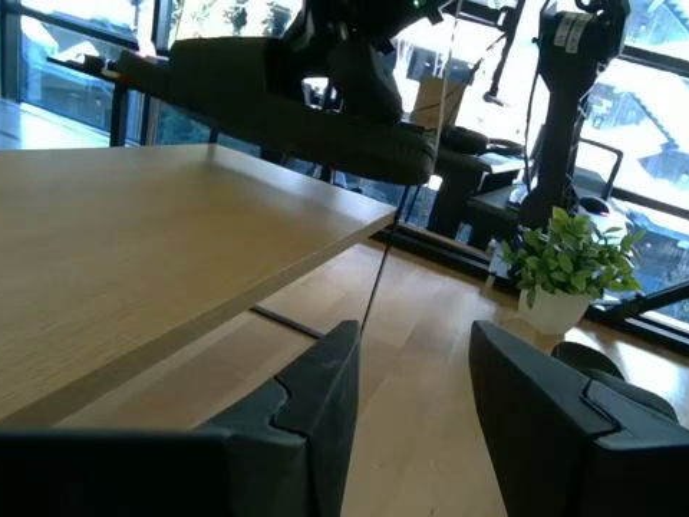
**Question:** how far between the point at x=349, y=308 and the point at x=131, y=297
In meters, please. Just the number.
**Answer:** 0.383

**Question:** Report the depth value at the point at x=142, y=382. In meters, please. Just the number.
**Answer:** 0.351

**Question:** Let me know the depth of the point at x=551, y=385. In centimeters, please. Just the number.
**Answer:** 7.0

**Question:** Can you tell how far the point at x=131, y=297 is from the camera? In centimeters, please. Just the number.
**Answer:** 18.1

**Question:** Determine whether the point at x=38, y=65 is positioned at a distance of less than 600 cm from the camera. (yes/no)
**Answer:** yes

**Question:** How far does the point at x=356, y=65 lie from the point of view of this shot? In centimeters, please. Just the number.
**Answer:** 31.2

